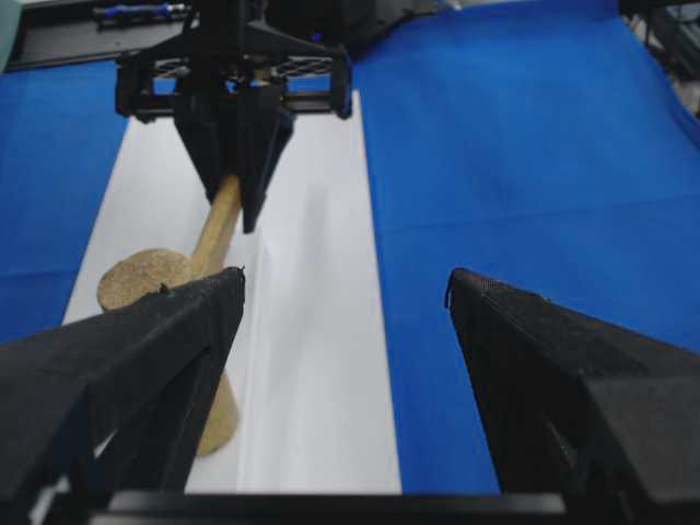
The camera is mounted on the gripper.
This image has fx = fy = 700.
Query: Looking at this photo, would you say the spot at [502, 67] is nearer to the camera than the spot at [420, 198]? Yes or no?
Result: no
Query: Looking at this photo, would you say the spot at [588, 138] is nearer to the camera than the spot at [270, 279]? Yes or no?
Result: no
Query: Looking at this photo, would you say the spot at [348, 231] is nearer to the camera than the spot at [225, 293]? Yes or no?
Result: no
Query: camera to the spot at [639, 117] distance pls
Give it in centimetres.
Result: 60.2 centimetres
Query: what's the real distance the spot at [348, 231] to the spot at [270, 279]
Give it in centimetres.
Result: 7.2 centimetres
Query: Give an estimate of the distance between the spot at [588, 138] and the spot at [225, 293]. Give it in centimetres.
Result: 50.1 centimetres
